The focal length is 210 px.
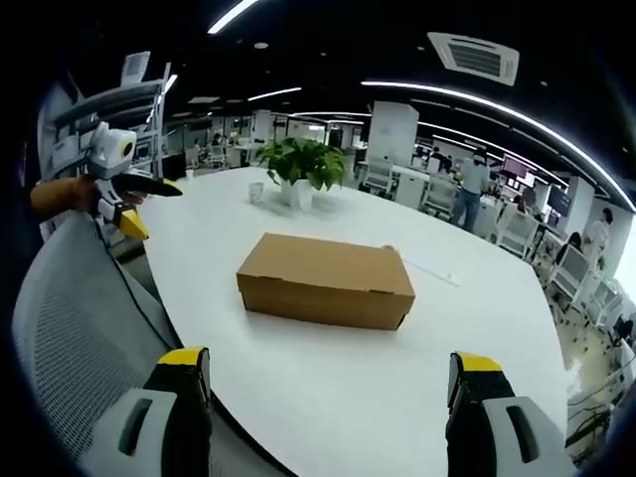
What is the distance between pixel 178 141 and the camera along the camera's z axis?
4.380 meters

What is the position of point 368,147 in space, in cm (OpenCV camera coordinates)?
(107.9, -292.1, 511.8)

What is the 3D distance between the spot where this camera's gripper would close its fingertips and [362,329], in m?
0.255

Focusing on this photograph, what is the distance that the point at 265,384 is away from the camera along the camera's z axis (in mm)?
249

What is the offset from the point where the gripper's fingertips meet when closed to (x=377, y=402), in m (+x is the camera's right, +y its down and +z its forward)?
(0.058, 0.156, 0.112)

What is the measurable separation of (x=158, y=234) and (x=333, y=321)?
0.674m

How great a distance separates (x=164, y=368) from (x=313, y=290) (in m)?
0.266

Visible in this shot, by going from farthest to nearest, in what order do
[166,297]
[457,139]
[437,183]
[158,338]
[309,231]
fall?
[457,139], [437,183], [309,231], [166,297], [158,338]

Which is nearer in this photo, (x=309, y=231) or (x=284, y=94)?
(x=309, y=231)

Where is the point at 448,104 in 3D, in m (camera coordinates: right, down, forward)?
(3.054, -3.820, 3.666)

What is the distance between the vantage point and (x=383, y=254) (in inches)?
16.56

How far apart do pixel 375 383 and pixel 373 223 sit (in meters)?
0.656

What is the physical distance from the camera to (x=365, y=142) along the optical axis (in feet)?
17.262

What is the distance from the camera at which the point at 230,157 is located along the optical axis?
5.018 meters

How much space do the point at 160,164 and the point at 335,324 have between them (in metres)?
2.263

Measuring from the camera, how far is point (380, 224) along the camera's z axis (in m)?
0.831

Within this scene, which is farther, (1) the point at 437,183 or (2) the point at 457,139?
(2) the point at 457,139

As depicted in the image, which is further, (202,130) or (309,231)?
(202,130)

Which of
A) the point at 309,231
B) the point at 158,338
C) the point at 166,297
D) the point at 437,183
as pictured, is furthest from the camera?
the point at 437,183

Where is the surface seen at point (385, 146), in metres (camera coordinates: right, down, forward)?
(1.525, -2.923, 4.988)

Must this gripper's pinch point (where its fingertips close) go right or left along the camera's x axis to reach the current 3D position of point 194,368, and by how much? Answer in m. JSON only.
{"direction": "left", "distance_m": 0.073}

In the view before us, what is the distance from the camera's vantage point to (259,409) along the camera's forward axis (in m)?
0.213

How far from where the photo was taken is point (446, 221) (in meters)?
2.889

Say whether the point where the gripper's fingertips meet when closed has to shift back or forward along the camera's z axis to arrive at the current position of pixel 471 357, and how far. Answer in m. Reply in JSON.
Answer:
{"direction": "back", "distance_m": 0.044}

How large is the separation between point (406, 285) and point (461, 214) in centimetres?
286.8

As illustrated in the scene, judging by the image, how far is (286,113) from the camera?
16.875 ft

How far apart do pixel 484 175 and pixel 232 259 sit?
9.827ft
